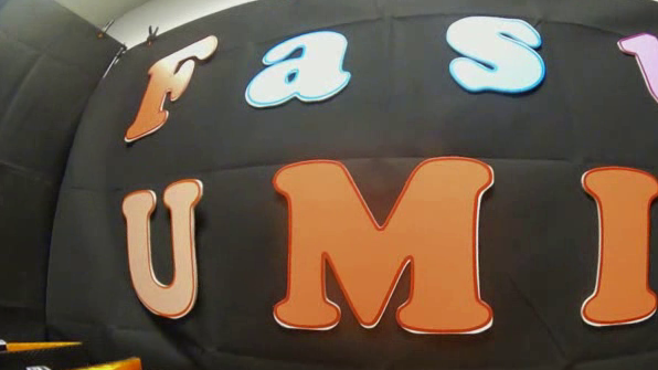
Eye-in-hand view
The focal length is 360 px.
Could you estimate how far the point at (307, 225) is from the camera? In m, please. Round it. 0.57 m
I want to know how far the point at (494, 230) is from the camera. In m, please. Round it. 0.48 m
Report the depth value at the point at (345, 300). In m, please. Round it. 0.52 m
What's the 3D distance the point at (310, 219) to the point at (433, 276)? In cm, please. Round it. 22 cm
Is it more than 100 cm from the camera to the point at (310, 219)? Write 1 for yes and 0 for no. 0
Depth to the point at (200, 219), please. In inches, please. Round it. 26 in
